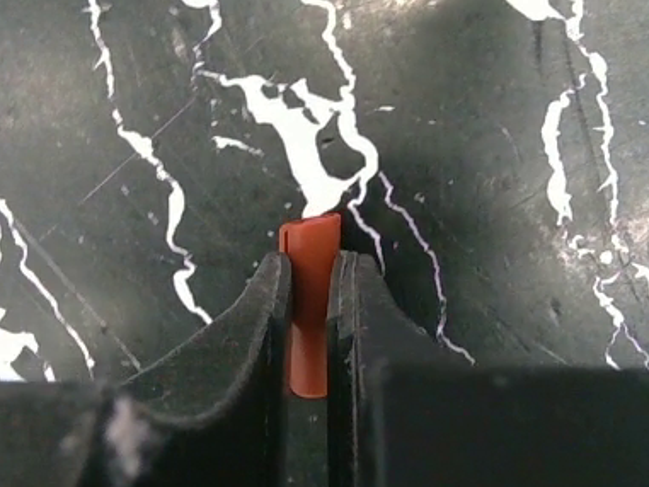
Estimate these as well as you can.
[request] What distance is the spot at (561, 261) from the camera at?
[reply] 0.145 m
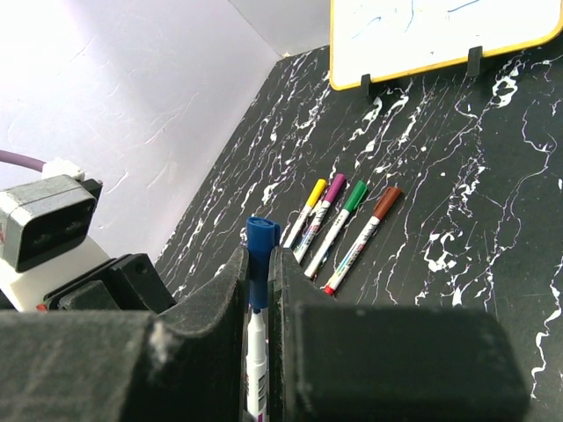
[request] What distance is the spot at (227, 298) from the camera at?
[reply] 0.087 m
